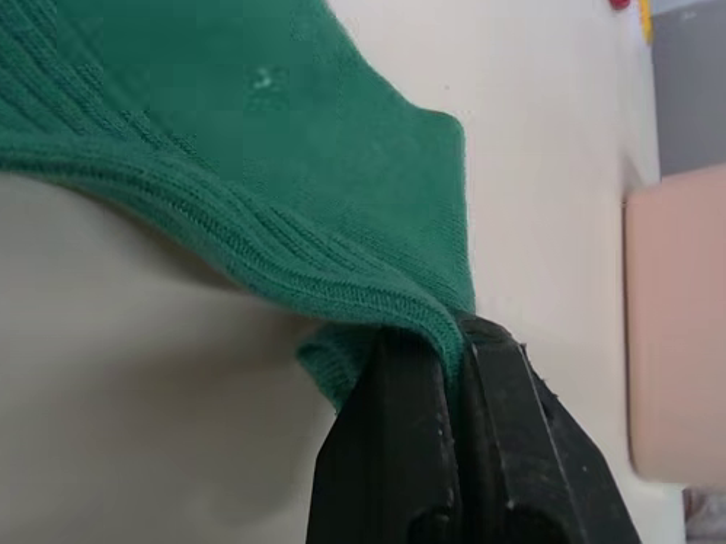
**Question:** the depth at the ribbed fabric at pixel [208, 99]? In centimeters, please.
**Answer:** around 9.6 cm

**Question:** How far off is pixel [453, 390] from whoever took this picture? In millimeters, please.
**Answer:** around 71 mm

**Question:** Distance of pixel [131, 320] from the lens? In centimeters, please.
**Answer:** around 9.3 cm

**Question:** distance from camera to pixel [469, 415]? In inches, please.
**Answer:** around 2.6 in

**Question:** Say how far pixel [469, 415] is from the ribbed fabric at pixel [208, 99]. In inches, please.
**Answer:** around 2.6 in

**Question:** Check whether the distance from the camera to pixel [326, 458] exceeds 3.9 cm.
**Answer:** yes

